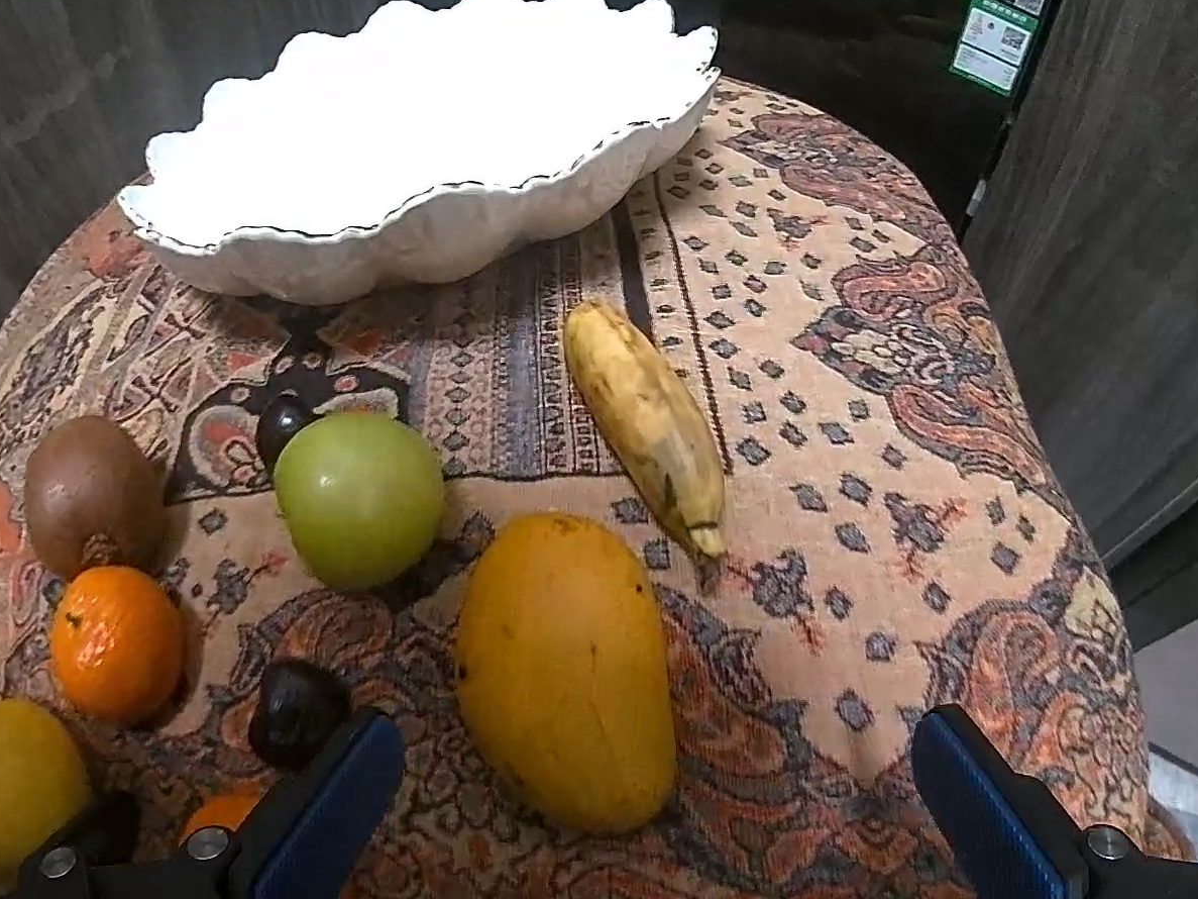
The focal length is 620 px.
- If this shot were printed on clear film and looked at from the front, would the green apple appear on the right or left of the banana?
= left
- Sweeping your eyes across this photo in one direction, from which side, left or right, should you start so that the green apple is seen before the mango?
= left
